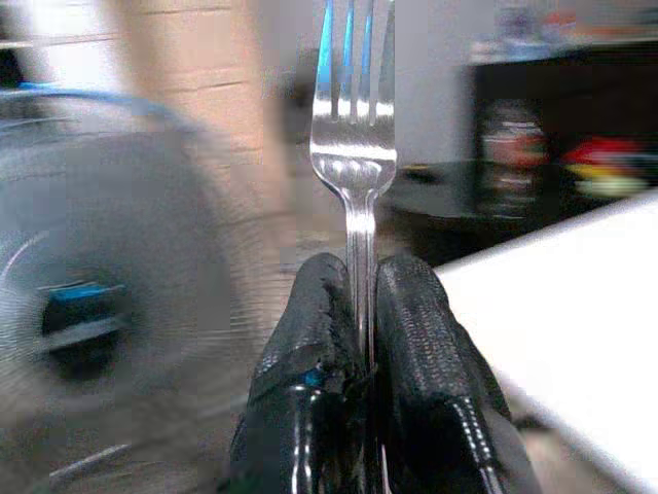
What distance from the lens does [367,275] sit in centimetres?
9.4

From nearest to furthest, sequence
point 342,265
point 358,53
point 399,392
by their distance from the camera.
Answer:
point 399,392 < point 342,265 < point 358,53

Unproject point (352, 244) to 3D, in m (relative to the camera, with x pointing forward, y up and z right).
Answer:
(0.100, 0.000, 0.005)

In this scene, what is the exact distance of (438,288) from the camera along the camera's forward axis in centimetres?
7.8

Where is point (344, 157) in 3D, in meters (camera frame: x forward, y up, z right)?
(0.117, 0.024, 0.004)

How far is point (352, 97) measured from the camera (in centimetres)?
12.2

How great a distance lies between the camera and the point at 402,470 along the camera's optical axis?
0.063 meters

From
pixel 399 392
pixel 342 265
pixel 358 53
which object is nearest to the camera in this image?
pixel 399 392

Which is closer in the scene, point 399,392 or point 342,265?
point 399,392

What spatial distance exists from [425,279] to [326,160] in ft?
0.165

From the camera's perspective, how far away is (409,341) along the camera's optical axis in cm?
6.5

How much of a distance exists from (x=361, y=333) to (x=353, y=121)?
65 millimetres

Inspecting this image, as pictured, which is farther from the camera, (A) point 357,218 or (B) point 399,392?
(A) point 357,218

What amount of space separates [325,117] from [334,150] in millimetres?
11

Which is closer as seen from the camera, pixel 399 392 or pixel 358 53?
pixel 399 392

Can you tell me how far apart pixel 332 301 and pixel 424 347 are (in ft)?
0.060

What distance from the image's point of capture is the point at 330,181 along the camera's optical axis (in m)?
0.113

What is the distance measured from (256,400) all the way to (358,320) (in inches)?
1.21

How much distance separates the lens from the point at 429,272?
84 millimetres

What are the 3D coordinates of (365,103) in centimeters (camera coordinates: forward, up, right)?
(12.2, 4.1, 1.1)

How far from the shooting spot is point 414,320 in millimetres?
68

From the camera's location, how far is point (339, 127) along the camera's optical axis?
0.394ft
